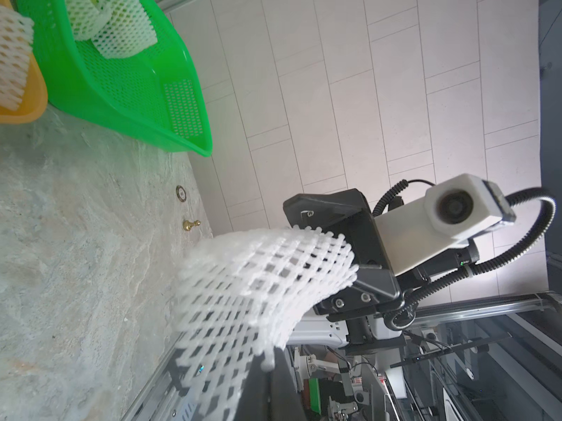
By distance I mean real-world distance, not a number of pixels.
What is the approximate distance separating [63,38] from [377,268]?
36.5 centimetres

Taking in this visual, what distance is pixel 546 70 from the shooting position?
61.7cm

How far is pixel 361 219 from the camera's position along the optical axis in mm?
202

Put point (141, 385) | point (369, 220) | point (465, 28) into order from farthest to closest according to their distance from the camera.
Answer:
point (465, 28) > point (141, 385) > point (369, 220)

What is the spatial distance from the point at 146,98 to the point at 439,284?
60.3 cm

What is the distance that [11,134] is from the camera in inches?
9.73

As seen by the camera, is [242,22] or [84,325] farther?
[242,22]

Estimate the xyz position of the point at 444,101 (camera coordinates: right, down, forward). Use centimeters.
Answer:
(42.0, -26.1, 64.3)

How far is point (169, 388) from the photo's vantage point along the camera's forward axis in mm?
379

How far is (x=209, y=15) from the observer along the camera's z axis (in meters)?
0.644

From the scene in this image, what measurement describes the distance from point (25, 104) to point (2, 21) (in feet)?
0.224

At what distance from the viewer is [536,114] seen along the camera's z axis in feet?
2.065

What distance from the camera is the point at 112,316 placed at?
313 mm

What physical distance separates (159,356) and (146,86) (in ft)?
1.701

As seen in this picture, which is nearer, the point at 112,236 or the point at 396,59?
the point at 112,236

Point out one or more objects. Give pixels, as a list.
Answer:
- mesh [262, 283]

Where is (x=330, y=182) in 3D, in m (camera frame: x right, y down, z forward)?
(0.145, -0.075, 0.713)

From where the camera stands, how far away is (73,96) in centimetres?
27.9
